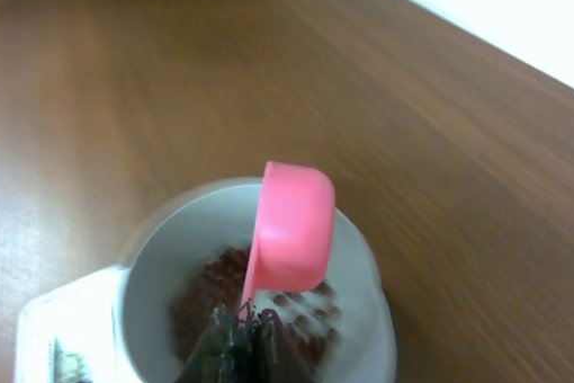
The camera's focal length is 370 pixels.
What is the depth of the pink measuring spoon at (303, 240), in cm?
11.5
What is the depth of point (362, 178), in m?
0.313
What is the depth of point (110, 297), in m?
0.241
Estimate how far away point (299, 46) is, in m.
0.464
